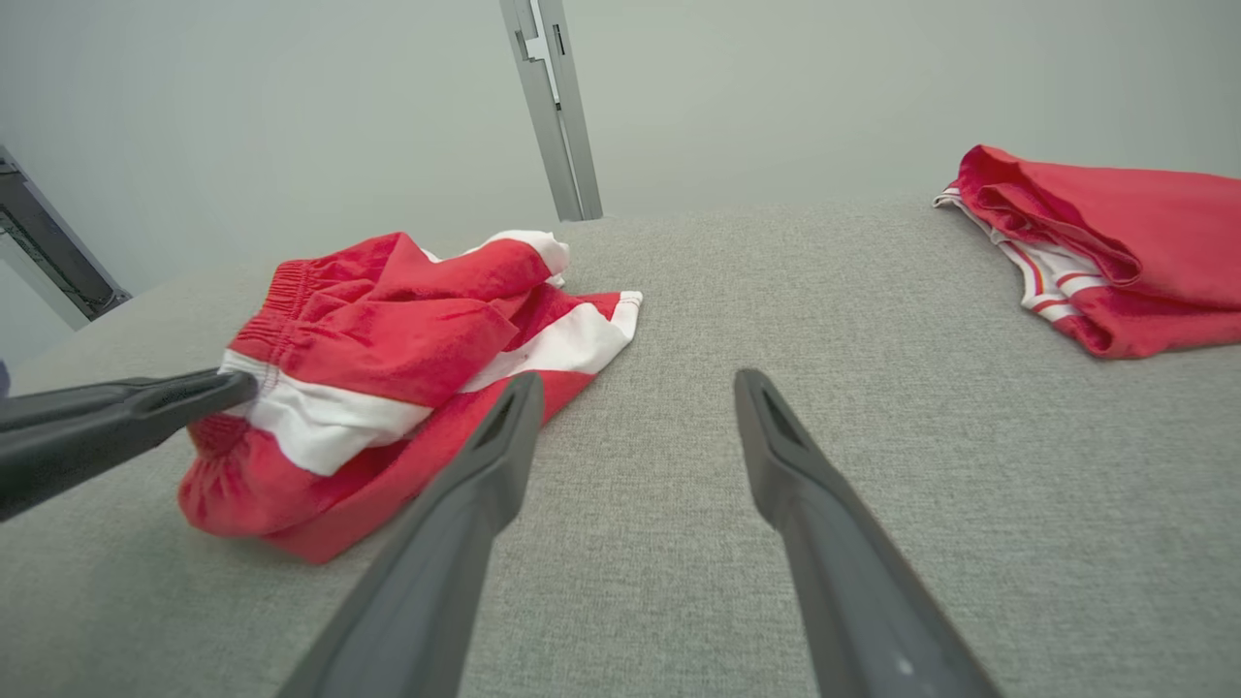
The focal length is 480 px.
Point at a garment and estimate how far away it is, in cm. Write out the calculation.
Pixel: (390, 337)
Edges: (179, 493), (563, 245)
Size in pixels = √((563 − 179)² + (493 − 245)²) = 457 px
True size ≈ 19.6 cm
Depth = focal length × true size / size in pixels = 480 × 19.6 / 457 = 20.6 cm
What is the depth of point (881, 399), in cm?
20.5
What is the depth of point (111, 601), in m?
0.196
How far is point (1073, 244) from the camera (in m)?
0.233
